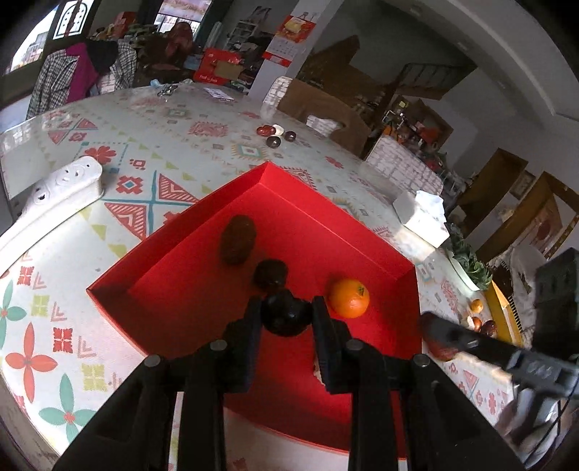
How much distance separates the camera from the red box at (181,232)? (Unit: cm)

It's about 15.7 cm away.

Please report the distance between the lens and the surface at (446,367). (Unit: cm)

The depth is 20.8 cm.

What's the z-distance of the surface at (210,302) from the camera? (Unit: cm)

Roughly 14.5 cm from the viewpoint.

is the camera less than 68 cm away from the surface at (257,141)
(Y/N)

Y

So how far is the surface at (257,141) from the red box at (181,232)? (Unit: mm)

Approximately 288 mm.

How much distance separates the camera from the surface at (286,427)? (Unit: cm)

10.6 cm.

